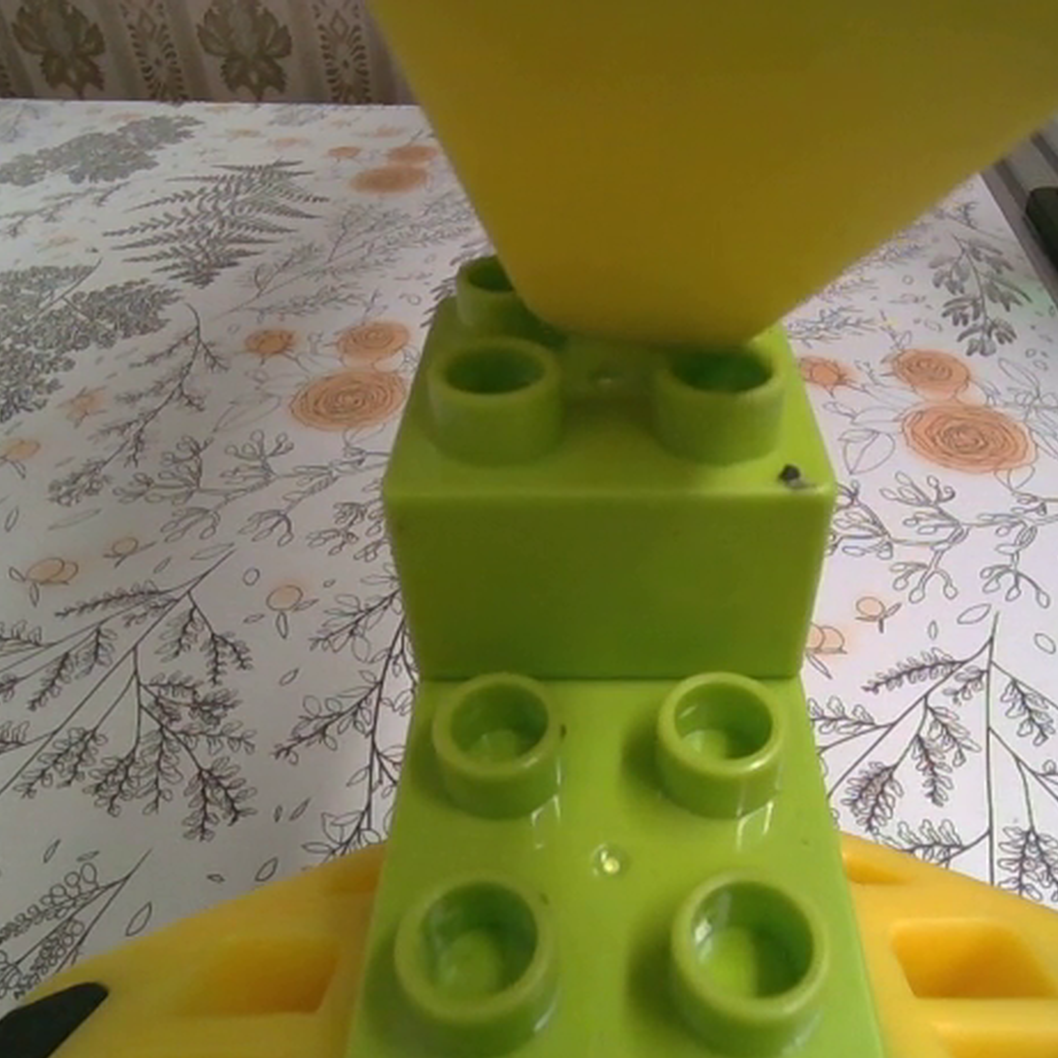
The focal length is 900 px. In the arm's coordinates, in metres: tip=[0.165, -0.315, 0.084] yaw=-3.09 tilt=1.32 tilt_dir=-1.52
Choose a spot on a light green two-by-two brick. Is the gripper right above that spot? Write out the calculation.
Light green two-by-two brick: at (609, 494)
Where the gripper would land: (610, 879)
Gap right in the image ≈ 0.002 m
Gap up in the image ≈ 0.000 m
Image right, in the arm's axes = (cos(yaw), sin(yaw)) = (cos(-3.09), sin(-3.09)) = (-0.999, -0.052)
Image up, in the arm's axes = (-sin(yaw), cos(yaw)) = (0.052, -0.999)
Move = gap right · image right + gap up · image up = 0.002 · (-0.999, -0.052) + 0.000 · (0.052, -0.999) = (-0.002, 0.000) m
Goal = tip + move = (0.165, -0.315) + (-0.002, 0.000) = (0.163, -0.315) m
Length of the move = √((-0.002)² + 0.000²) = 0.002 m
Lined up (within 0.02 m)? 0.002 < 0.02, so yes
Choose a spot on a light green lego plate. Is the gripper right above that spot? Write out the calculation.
Light green lego plate: at (595, 884)
Where the gripper would land: (610, 879)
Gap right in the image ≈ 0.000 m
Gap up in the image ≈ -0.019 m
Image right, in the arm's axes = (cos(yaw), sin(yaw)) = (cos(-3.09), sin(-3.09)) = (-0.999, -0.052)
Image up, in the arm's axes = (-sin(yaw), cos(yaw)) = (0.052, -0.999)
Move = gap right · image right + gap up · image up = 0.000 · (-0.999, -0.052) + (-0.019) · (0.052, -0.999) = (-0.001, 0.019) m
Goal = tip + move = (0.165, -0.315) + (-0.001, 0.019) = (0.164, -0.296) m
Length of the move = √((-0.001)² + 0.019²) = 0.019 m
Lined up (within 0.02 m)? 0.019 < 0.02, so yes
